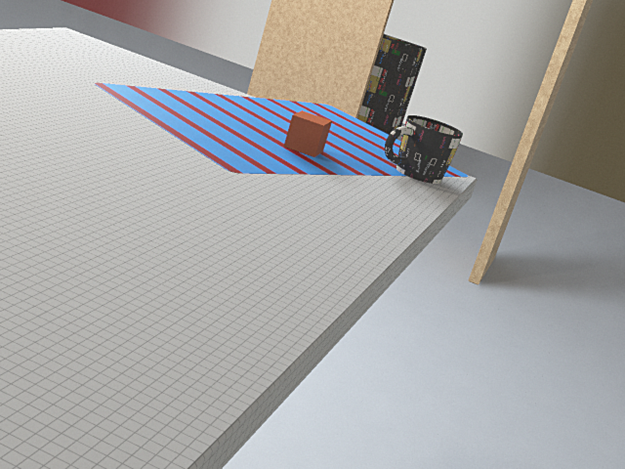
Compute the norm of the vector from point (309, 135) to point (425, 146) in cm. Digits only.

14

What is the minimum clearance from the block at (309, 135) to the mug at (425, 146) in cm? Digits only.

7

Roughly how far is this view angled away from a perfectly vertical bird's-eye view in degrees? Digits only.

71

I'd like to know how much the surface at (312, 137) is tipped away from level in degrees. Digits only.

90

